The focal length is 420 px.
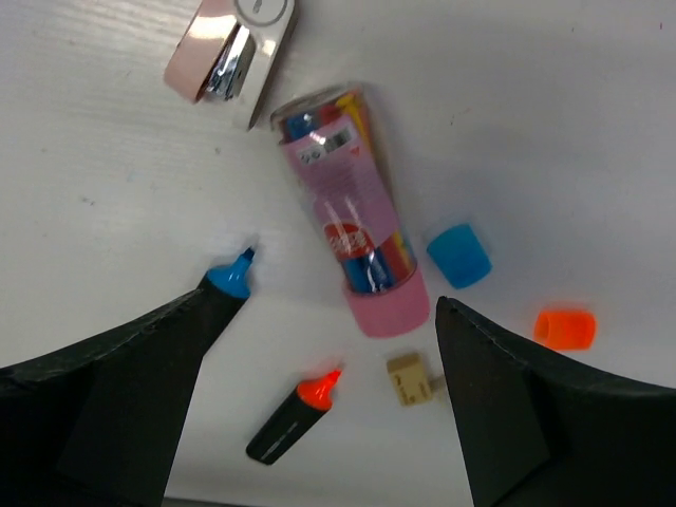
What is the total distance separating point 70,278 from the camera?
239 millimetres

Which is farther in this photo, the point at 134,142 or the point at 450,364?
the point at 134,142

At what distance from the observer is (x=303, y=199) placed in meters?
0.222

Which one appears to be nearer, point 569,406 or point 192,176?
point 569,406

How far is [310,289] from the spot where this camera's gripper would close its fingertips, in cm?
9.7

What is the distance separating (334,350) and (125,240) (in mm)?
140

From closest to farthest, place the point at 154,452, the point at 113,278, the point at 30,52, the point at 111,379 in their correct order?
the point at 111,379
the point at 154,452
the point at 30,52
the point at 113,278

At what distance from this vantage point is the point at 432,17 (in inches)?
7.35

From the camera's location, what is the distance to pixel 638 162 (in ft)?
0.713

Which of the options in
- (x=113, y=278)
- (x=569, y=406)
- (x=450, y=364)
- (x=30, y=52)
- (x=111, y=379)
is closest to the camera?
(x=569, y=406)

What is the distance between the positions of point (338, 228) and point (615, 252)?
170 millimetres

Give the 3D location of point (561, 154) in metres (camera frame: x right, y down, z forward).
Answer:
(0.117, -0.054, 0.215)

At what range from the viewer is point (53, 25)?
0.185 metres

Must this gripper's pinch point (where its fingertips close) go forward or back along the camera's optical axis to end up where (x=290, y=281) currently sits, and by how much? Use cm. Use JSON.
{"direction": "forward", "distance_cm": 9.4}

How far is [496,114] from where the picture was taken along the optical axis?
20.6 centimetres

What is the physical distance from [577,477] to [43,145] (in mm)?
251

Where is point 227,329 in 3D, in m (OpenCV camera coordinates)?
(-0.068, 0.044, 0.257)

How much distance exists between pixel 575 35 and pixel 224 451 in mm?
333

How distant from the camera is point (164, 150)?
8.24 inches

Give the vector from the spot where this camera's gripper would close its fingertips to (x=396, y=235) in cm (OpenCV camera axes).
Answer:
(3.4, -2.7, 4.8)

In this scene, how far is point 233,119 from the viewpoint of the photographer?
0.182m

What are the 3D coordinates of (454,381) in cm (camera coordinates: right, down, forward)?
(3.5, 3.7, 12.4)

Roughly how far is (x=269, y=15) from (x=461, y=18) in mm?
88

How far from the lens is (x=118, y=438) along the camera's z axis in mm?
90

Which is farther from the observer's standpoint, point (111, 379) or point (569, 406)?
point (111, 379)

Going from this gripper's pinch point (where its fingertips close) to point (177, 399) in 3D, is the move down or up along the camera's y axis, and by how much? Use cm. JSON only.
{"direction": "down", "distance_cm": 2.6}

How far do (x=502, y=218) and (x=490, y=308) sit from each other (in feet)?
0.195
